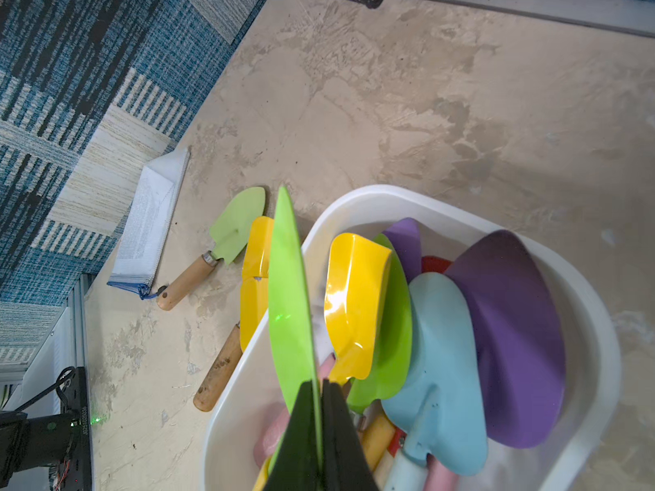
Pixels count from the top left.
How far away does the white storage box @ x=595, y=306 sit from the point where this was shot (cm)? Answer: 11.3
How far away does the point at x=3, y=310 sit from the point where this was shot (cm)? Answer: 57.1
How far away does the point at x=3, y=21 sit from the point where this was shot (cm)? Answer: 36.1
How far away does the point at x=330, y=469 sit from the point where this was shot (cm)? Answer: 6.2
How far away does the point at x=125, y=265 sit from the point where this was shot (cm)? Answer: 49.1
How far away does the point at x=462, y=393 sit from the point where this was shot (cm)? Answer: 14.3
